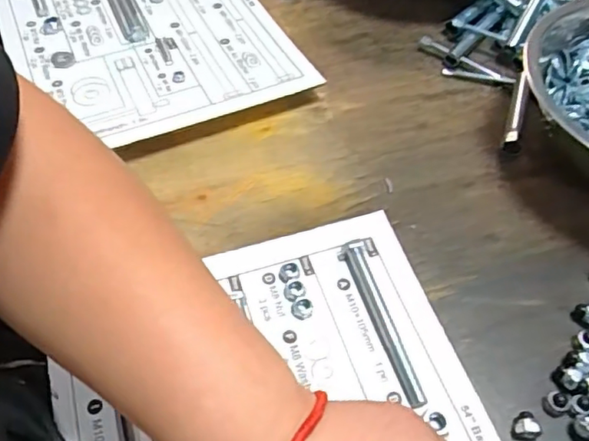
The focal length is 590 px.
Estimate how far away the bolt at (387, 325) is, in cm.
37.1
